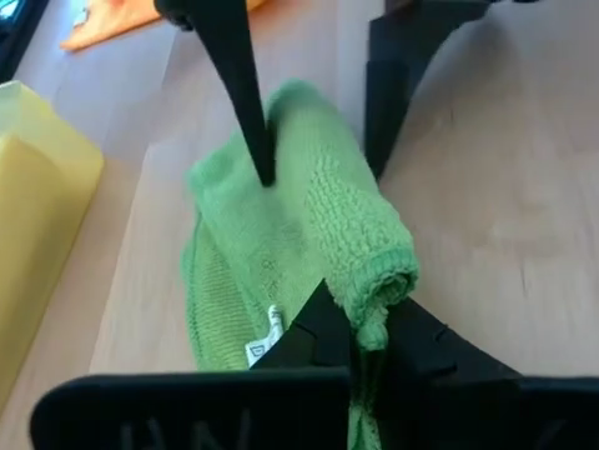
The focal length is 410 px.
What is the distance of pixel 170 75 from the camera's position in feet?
1.007

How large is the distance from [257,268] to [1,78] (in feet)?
1.469

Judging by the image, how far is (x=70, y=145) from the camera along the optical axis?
0.897ft

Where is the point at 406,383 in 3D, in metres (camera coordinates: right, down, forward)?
(0.017, 0.026, 0.064)

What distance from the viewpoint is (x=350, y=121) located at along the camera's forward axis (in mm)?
203

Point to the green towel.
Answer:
(296, 238)

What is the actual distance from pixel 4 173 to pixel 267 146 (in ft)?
0.528

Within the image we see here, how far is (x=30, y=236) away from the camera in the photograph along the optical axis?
246 millimetres

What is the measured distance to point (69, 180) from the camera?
26.8 cm

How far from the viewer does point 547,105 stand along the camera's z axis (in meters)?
0.158

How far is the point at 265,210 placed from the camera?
18.0cm

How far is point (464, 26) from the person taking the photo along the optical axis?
196mm

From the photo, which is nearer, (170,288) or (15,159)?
(170,288)

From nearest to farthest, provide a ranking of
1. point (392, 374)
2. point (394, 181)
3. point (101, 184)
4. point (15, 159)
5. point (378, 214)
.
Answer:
point (392, 374) → point (378, 214) → point (394, 181) → point (15, 159) → point (101, 184)

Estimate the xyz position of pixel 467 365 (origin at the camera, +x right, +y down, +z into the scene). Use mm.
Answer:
(25, 21, 59)

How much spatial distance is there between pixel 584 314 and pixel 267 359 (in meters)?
0.111

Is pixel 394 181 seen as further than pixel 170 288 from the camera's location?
No

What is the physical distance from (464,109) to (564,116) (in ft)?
0.129
